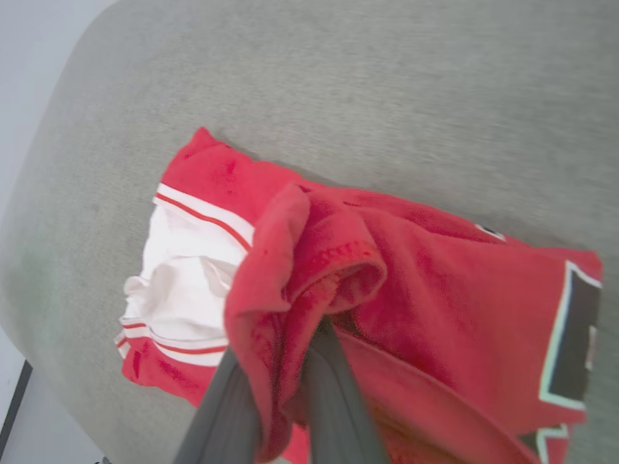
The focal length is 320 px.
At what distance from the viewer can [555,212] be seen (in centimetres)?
15.5

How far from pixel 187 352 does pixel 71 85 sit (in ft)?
1.403

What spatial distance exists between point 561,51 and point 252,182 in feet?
0.596

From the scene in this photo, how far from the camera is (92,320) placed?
0.888 feet

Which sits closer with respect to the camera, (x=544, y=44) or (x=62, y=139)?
(x=544, y=44)

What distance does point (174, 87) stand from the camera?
28.9cm

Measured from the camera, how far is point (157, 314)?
19.1cm

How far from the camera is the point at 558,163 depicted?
160 mm

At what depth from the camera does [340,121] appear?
20.9cm

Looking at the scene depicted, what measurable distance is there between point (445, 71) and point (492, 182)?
76 millimetres

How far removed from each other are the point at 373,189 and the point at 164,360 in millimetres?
170

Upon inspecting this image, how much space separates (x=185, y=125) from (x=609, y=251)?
0.929 feet

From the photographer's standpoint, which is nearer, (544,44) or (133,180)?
(544,44)

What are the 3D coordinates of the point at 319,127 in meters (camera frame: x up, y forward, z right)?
(0.069, 0.213, 0.006)

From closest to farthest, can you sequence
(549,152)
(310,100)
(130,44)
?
(549,152) → (310,100) → (130,44)

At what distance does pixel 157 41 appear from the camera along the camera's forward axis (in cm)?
33.0

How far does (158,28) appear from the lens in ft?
1.112

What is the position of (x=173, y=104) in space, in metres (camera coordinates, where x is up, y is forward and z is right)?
(0.117, 0.282, -0.126)

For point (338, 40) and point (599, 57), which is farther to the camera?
point (338, 40)

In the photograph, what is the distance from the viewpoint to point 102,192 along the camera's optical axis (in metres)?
0.295

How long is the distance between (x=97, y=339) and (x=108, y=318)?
26 millimetres

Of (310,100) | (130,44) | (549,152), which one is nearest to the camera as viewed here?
(549,152)

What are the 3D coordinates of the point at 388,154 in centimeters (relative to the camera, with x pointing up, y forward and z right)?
(4.5, 19.1, 4.6)
